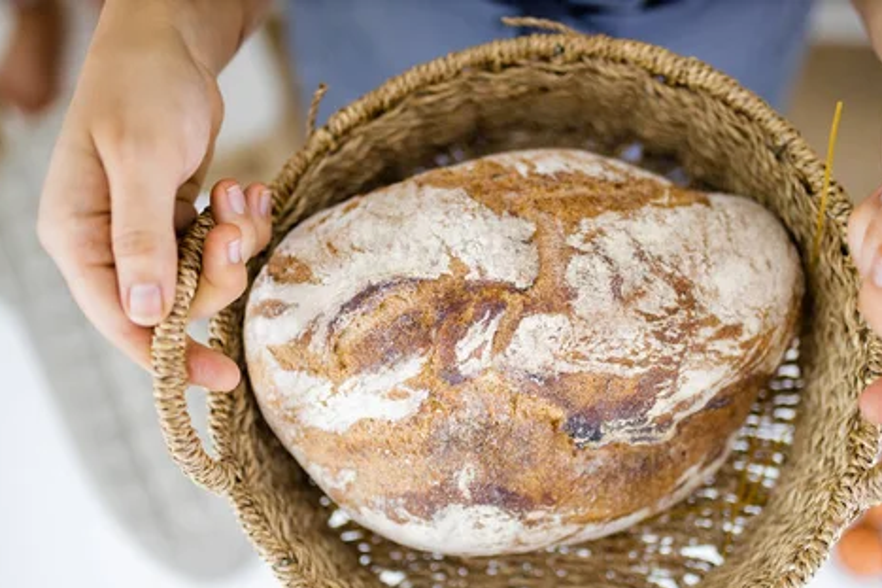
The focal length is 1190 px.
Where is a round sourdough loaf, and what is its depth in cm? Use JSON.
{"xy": [520, 346], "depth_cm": 48.4}
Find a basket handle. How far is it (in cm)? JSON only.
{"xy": [178, 369], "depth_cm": 43.3}
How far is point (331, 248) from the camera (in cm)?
49.7
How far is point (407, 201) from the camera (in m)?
0.501
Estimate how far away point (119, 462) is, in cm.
67.6
